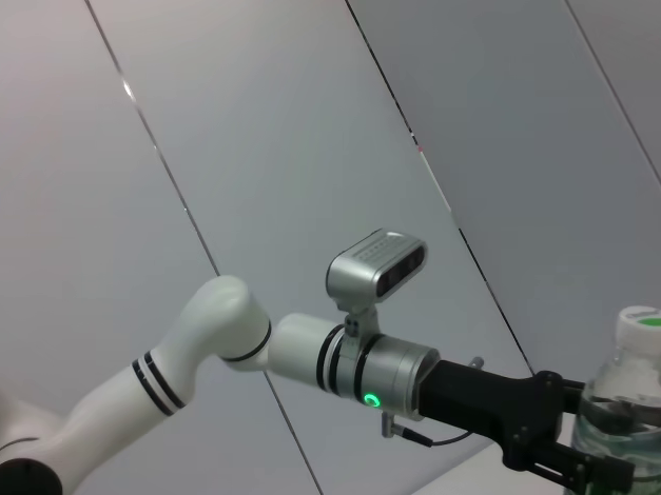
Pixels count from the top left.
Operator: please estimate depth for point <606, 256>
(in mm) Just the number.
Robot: 817
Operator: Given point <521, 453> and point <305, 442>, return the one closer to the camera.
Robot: point <521, 453>
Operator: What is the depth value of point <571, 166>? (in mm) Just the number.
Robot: 812
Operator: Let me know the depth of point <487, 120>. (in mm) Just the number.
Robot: 917
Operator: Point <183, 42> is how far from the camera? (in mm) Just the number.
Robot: 1004
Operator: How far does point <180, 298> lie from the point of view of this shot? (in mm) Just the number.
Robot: 933
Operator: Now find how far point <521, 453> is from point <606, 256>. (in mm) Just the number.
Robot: 439
